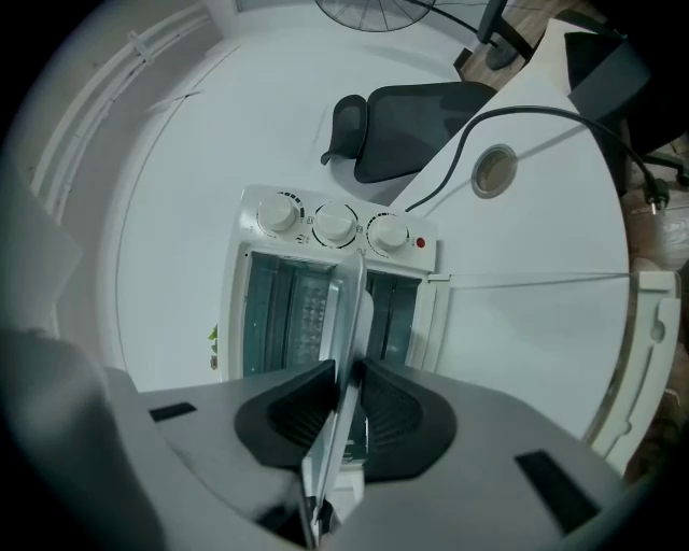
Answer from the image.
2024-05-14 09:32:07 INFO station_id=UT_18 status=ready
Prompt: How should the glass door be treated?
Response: Gently, without leaning on it

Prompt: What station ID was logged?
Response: UT_18

Prompt: Range to the knobs located at (333, 224)? Roughly is fine.
Response: 16 cm

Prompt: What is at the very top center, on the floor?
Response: A round fan with a wire grille

Prompt: What's the depth to point (299, 249)? Roughly is fine.
Response: 17 cm

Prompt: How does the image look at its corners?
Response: The corners are dark because of the round fisheye view.

